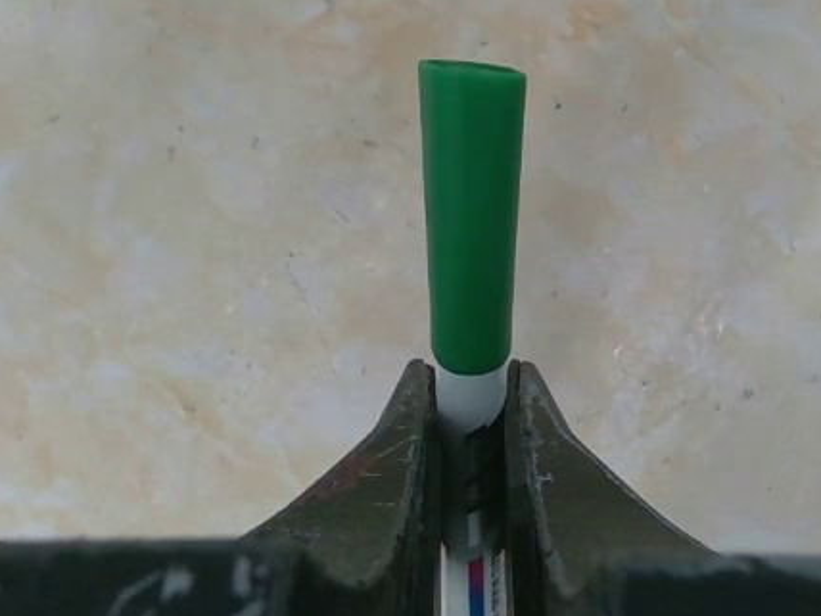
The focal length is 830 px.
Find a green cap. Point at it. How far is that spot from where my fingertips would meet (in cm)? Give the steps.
Where the fingertips would meet: at (482, 377), depth ~ 14.9 cm
Green cap: at (472, 93), depth ~ 9.3 cm
Forward = object depth - fingertip depth = 9.3 - 14.9 = -5.6 cm
Right of the fingertips ~ 0.0 cm
Down from the fingertips ~ -3.9 cm
Total distance = sqrt(forward**2 + right**2 + down**2) = sqrt((-5.6)**2 + 0.0**2 + (-3.9)**2) = 6.8 cm
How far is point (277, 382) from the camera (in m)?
0.221
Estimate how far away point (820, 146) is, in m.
0.210
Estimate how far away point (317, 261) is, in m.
0.216
